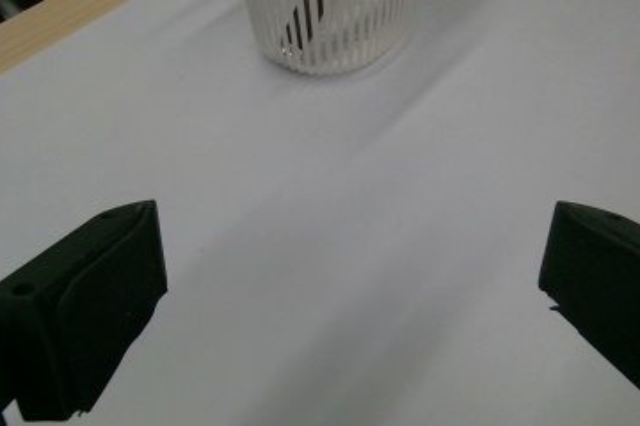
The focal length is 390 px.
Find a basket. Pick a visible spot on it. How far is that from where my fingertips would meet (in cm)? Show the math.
Where the fingertips would meet: at (359, 220), depth ≈ 11.2 cm
Basket: at (328, 39), depth ≈ 23.9 cm
Ahead = object depth − fingertip depth = 23.9 − 11.2 = 12.7 cm
Right of the fingertips ≈ -0.8 cm
Down from the fingertips ≈ -11.0 cm
Distance = √(ahead² + right² + down²) = √(12.7² + (-0.8)² + (-11.0)²) = 16.8 cm
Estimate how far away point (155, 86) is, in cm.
27.3
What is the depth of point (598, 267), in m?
0.077
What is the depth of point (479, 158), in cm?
23.5
